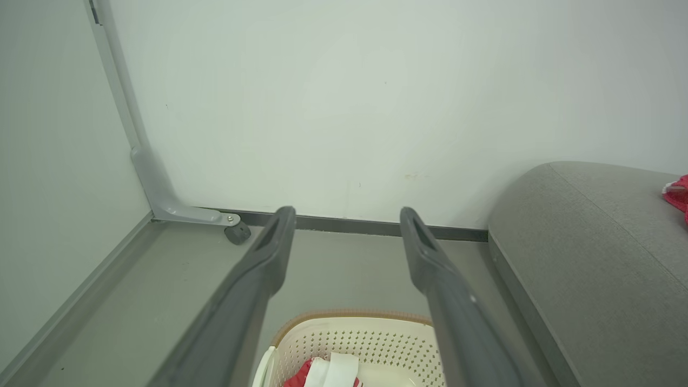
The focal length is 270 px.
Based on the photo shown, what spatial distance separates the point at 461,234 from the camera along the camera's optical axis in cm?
77.2

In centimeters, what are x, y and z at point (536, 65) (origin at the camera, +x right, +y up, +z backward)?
(38.7, 25.8, -51.2)

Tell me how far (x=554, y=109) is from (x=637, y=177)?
0.711 feet

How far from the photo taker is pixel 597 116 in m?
0.569

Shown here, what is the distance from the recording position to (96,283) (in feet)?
1.576

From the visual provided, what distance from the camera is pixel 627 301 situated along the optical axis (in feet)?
1.152

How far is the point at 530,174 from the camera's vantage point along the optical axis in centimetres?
59.1

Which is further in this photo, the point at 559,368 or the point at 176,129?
the point at 176,129

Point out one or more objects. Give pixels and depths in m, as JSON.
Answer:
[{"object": "cream basket", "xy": [377, 337], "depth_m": 0.439}]

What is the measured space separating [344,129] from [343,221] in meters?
0.265

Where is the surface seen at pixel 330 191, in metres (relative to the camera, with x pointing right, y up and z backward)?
(-0.032, 0.005, -0.680)

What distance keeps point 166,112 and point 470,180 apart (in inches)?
28.78

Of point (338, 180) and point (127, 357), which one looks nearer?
point (127, 357)

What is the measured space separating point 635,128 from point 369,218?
2.217ft

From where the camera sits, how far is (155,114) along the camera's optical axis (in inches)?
21.99

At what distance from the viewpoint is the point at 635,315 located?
0.337 metres

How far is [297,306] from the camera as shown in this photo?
555 mm

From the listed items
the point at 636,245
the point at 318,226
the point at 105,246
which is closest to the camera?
the point at 636,245
